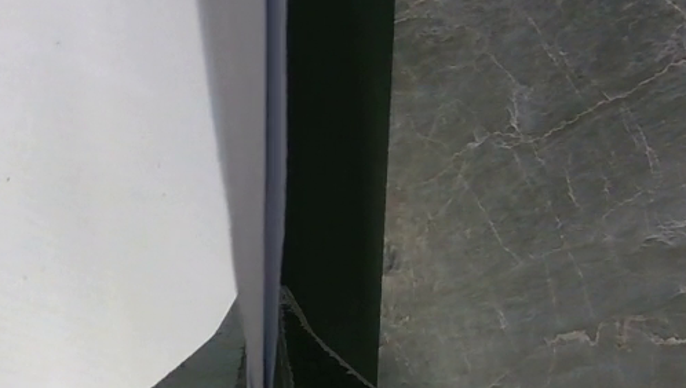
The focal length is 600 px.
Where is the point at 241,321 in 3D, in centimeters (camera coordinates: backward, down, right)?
(-11.4, 2.5, -2.0)

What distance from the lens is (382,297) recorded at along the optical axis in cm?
19.0

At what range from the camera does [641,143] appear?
0.188 m

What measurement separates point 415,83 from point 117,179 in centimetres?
9.5

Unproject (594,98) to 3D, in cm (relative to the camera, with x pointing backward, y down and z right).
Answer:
(-18.6, -2.8, 7.3)

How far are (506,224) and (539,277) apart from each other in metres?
0.020

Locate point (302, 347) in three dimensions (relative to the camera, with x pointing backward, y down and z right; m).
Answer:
(-0.100, 0.026, -0.007)

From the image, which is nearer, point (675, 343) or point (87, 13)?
point (87, 13)

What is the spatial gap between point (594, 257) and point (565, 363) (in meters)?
0.035

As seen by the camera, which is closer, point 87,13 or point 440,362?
point 87,13

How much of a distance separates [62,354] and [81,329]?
1.1 centimetres

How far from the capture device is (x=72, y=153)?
0.577 feet

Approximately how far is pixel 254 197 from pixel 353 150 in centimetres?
3.3

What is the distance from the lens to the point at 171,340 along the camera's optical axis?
0.182 metres

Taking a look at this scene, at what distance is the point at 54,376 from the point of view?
7.20 inches

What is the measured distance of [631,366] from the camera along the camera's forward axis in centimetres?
19.5

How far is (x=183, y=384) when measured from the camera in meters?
0.083

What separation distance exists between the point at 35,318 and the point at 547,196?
166mm

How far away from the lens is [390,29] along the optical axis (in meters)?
0.181

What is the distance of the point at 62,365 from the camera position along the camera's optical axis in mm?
182
